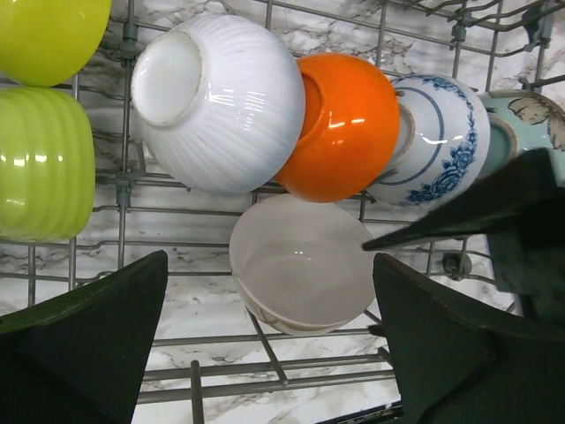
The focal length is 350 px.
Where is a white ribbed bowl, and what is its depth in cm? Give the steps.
Pixel: (218, 97)
Edge pixels: (179, 25), (263, 183)
Size in pixels = √((263 - 179)² + (183 - 25)²) = 179 px
Real size ≈ 10.3 cm
Depth = focal length × real size / size in pixels = 350 × 10.3 / 179 = 20.1 cm
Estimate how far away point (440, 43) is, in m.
0.379
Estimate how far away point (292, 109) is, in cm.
21.0
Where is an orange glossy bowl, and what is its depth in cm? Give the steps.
Pixel: (344, 149)
Edge pixels: (327, 201), (355, 57)
Size in pixels = √((355 - 327)² + (201 - 57)²) = 147 px
Real size ≈ 10.4 cm
Depth = focal length × real size / size in pixels = 350 × 10.4 / 147 = 24.8 cm
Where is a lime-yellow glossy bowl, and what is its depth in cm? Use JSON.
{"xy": [46, 134], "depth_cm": 19.4}
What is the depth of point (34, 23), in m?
0.181
